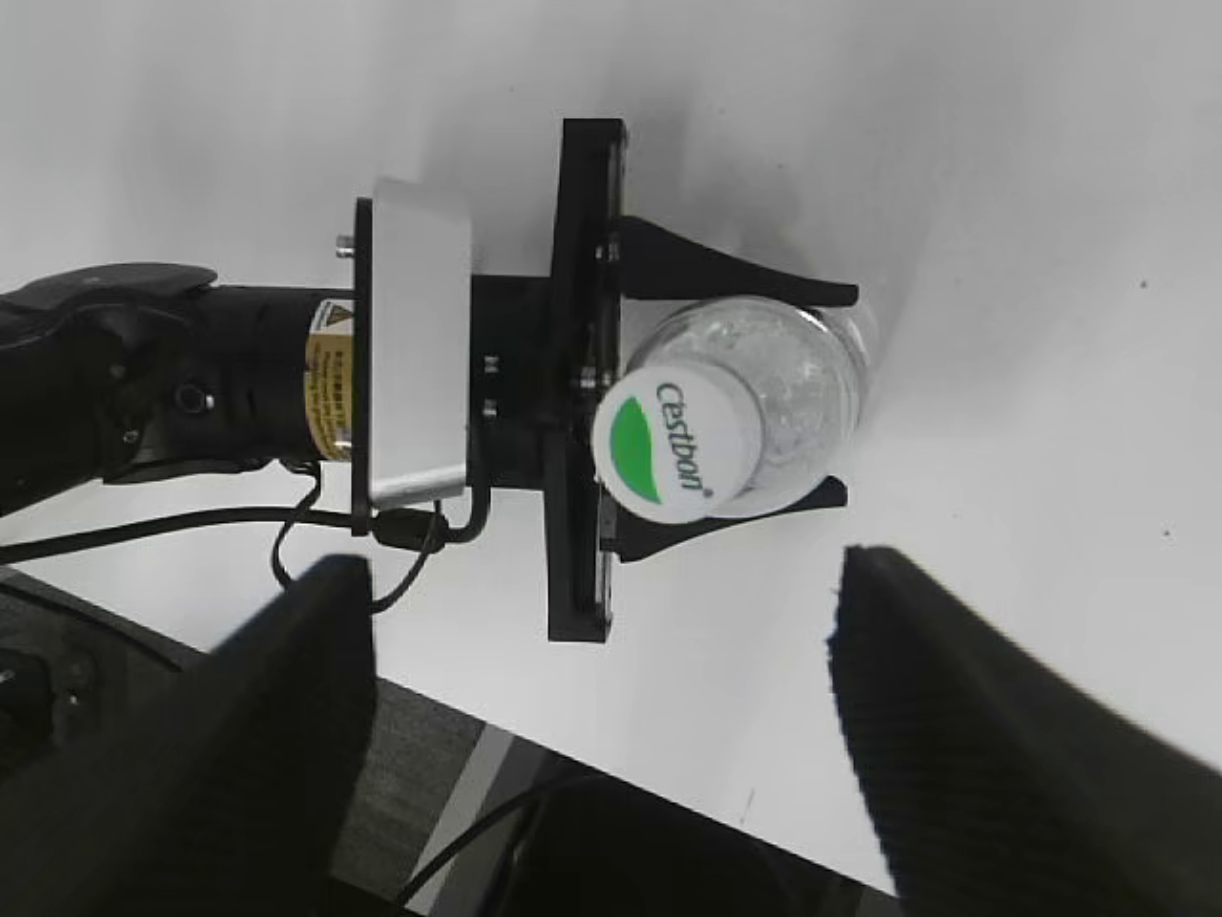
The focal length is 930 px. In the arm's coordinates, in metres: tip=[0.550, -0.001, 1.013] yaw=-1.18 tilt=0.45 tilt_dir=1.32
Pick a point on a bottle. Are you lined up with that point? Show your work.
Bottle: pixel (728, 419)
Where the gripper would land: (712, 514)
Gap right in the picture ~ 0.002 m
Gap up in the picture ~ 0.018 m
Picture right, in the arm's axes = (cos(yaw), sin(yaw)) = (cos(-1.18), sin(-1.18)) = (0.381, -0.925)
Picture up, in the arm's axes = (-sin(yaw), cos(yaw)) = (0.925, 0.381)
Move = gap right * picture right + gap up * picture up = 0.002 * (0.381, -0.925) + 0.018 * (0.925, 0.381) = (0.017, 0.005) m
Target = tip + move = (0.550, -0.001) + (0.017, 0.005) = (0.567, 0.004) m
Distance to move = sqrt(0.017**2 + 0.005**2) = 0.018 m
Lined up (within 0.02 m)? 0.018 < 0.02, so yes
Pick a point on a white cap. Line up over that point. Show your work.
White cap: pixel (676, 438)
Where the gripper would land: (712, 514)
Gap right in the picture ~ -0.007 m
Gap up in the picture ~ 0.014 m
Picture right, in the arm's axes = (cos(yaw), sin(yaw)) = (cos(-1.18), sin(-1.18)) = (0.381, -0.925)
Picture up, in the arm's axes = (-sin(yaw), cos(yaw)) = (0.925, 0.381)
Move = gap right * picture right + gap up * picture up = -0.007 * (0.381, -0.925) + 0.014 * (0.925, 0.381) = (0.010, 0.012) m
Target = tip + move = (0.550, -0.001) + (0.010, 0.012) = (0.560, 0.011) m
Distance to move = sqrt(0.010**2 + 0.012**2) = 0.016 m
Lined up already (within 0.02 m)? 0.016 < 0.02, so yes
